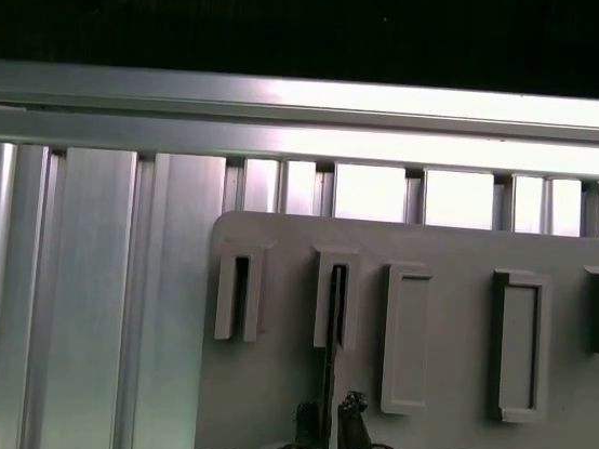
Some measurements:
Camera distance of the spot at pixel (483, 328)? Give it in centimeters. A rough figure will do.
About 18 centimeters from the camera.
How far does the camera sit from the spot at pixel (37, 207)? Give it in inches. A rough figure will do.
About 7 inches from the camera.
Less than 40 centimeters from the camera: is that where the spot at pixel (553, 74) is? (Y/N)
N
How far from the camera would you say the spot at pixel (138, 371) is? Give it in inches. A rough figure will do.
That's 7 inches.
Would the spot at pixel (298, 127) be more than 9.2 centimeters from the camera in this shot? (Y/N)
Y
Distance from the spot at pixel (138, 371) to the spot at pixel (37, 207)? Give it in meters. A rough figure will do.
approx 0.08 meters
